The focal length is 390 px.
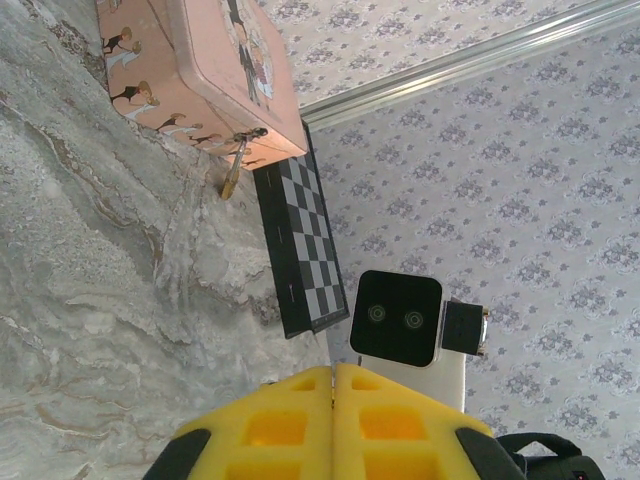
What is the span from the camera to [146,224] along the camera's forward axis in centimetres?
32.8

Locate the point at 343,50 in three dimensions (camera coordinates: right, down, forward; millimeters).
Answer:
(33, -339, 697)

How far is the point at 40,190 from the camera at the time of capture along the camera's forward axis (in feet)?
0.805

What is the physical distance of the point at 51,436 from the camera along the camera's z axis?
217 mm

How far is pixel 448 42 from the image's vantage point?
2.350ft

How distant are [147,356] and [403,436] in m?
0.273

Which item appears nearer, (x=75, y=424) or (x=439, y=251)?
(x=75, y=424)

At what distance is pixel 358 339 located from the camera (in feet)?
0.620

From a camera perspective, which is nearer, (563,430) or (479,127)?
(563,430)

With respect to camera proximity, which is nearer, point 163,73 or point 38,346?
point 38,346

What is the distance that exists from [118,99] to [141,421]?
252 millimetres

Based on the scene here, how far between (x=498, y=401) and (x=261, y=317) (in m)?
0.431

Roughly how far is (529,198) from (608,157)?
136mm

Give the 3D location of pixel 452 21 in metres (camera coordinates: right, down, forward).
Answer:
(0.219, -0.377, 0.668)

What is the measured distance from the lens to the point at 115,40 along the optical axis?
0.323 meters

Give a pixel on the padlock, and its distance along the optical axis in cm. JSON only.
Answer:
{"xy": [231, 180], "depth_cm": 43.9}

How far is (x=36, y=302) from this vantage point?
0.744ft

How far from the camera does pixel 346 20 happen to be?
63.0 cm
